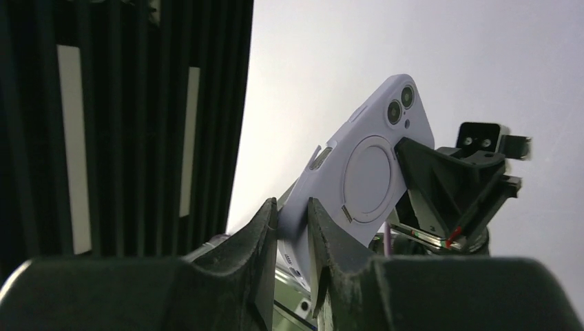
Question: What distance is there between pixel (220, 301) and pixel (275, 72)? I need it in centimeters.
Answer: around 78 cm

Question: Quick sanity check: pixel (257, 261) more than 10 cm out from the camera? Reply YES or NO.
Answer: NO

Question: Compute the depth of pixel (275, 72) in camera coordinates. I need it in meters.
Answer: around 0.78 m

